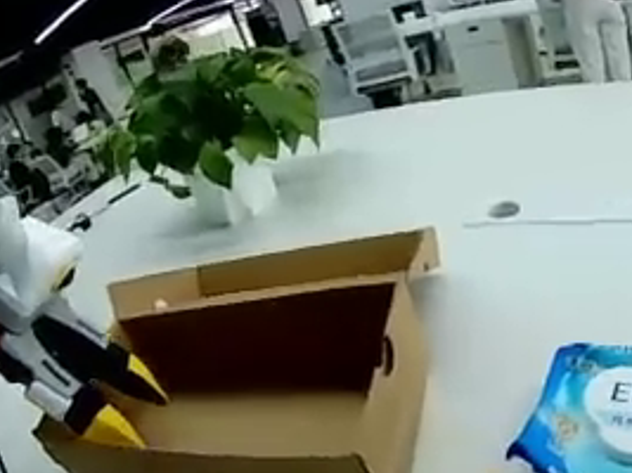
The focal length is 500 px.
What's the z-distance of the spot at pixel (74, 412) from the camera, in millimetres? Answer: About 305 mm.
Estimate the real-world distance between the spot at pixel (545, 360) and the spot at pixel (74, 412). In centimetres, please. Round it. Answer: About 35 cm.
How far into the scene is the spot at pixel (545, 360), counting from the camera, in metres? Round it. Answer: About 0.35 m.
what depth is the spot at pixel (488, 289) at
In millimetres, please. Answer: About 448 mm.
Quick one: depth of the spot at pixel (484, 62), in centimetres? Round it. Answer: About 295 cm.
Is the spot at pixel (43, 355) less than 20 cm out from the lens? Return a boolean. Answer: False
